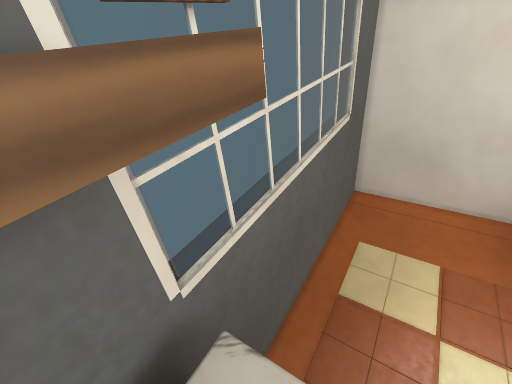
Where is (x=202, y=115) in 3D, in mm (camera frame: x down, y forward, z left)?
(-38, 122, 27)

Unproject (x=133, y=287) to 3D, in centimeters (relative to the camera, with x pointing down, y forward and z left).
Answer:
(18.8, 48.2, 24.1)

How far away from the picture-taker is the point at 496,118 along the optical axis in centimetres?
153.6

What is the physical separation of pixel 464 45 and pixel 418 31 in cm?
26.9

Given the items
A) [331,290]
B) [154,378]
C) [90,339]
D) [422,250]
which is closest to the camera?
[90,339]

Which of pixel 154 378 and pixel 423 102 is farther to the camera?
pixel 423 102

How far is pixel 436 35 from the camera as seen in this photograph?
4.896ft

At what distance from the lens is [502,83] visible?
1.444m

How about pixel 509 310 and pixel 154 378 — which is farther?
pixel 509 310

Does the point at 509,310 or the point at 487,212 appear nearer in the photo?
the point at 509,310

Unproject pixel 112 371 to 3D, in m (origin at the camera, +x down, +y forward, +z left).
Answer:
(0.355, 0.485, 0.284)

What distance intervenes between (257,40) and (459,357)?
1605mm

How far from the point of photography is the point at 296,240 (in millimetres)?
1246

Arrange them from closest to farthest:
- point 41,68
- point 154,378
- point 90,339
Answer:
point 41,68
point 90,339
point 154,378

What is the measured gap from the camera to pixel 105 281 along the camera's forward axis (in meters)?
0.430

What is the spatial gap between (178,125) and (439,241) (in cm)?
210.8

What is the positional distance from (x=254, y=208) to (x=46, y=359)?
23.38 inches

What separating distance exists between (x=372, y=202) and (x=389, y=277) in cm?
79.9

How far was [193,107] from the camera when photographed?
4.57 inches

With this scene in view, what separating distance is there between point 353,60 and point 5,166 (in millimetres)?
1657

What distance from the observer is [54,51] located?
2.76 inches

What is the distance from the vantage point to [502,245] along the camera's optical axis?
1.630m

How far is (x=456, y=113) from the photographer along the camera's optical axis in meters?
1.630
